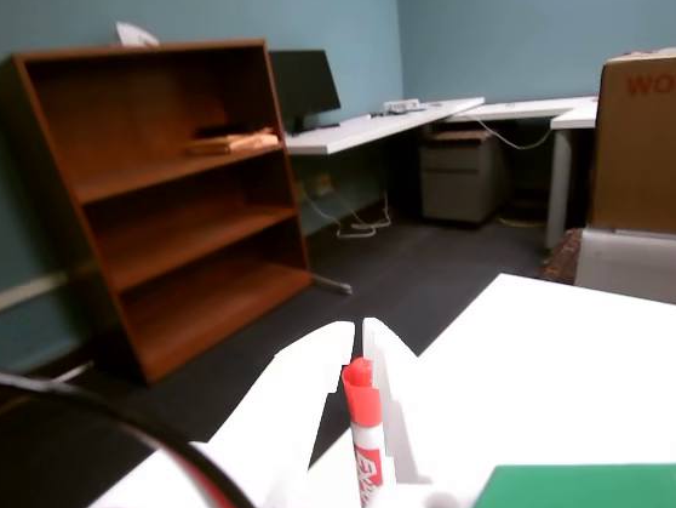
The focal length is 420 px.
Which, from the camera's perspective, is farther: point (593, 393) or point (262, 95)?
point (262, 95)

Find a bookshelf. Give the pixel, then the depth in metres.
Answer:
(171,194), 1.608 metres

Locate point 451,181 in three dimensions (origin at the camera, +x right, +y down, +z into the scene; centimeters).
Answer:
(57.5, -36.8, 215.6)

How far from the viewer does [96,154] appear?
1399 mm

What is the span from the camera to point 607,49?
6.240 feet

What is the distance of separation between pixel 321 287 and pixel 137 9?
1.205 metres

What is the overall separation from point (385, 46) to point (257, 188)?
127.8cm

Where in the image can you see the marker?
(364, 428)

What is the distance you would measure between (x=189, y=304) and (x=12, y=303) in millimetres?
551

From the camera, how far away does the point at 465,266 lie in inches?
68.48

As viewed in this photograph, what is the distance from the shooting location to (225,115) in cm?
173.4

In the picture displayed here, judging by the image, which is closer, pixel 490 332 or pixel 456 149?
pixel 490 332

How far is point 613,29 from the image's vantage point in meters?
1.865

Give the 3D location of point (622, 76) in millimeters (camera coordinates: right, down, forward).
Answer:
(407, -253, 614)

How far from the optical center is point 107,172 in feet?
4.684

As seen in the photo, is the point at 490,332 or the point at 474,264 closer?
the point at 490,332

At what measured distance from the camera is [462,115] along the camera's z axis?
2166 millimetres

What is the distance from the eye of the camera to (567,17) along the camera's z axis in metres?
1.958

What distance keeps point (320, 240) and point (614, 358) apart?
1928mm
